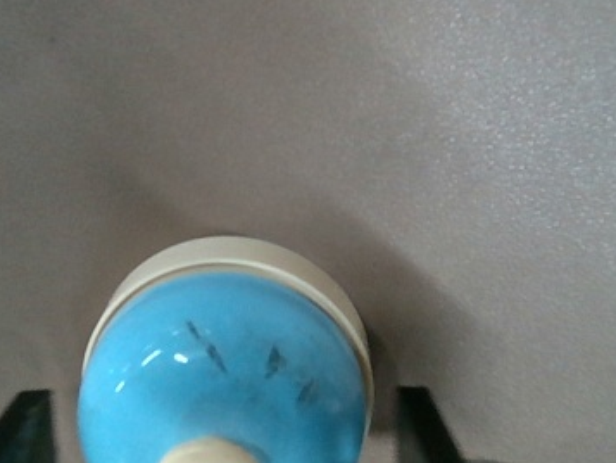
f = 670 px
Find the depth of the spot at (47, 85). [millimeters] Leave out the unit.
138
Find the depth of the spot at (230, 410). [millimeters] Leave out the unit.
121
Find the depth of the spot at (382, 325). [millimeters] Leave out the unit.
156
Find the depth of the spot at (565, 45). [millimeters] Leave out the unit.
137
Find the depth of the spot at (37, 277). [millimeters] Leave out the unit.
151
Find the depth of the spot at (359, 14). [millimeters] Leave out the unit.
134
